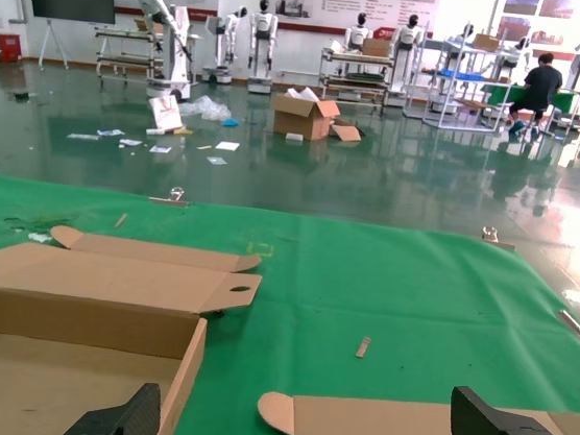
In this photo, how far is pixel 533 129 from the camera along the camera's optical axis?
5.49 m

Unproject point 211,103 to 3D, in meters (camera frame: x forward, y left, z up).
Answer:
(4.740, 0.917, 1.322)

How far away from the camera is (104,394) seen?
1.159ft

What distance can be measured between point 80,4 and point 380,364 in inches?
273.24

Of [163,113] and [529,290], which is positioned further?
[163,113]

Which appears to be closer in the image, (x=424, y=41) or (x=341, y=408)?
(x=341, y=408)

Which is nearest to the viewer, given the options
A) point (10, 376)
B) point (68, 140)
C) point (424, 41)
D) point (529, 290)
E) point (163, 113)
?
point (10, 376)

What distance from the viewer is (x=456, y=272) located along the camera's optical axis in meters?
0.61

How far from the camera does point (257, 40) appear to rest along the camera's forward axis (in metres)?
5.94

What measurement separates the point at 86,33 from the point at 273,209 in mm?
5016

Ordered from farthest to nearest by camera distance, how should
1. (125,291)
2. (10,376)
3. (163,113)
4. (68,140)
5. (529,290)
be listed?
(163,113)
(68,140)
(529,290)
(125,291)
(10,376)

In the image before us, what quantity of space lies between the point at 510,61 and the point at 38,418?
236.04 inches

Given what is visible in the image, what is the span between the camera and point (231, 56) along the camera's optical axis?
19.964ft

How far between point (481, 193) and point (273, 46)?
12.710ft

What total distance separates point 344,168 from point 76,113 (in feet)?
9.21

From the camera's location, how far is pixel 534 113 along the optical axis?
506.5 cm

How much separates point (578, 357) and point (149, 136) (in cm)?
375.9

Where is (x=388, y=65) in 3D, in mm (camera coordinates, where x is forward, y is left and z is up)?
(5535, -1326, 2054)

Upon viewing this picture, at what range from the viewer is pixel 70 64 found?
612.8cm

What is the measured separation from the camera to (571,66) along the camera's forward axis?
5196 mm

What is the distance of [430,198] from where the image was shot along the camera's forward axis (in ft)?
10.56

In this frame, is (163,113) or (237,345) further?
(163,113)

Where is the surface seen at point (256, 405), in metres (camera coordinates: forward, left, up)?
(0.361, 0.030, -0.168)
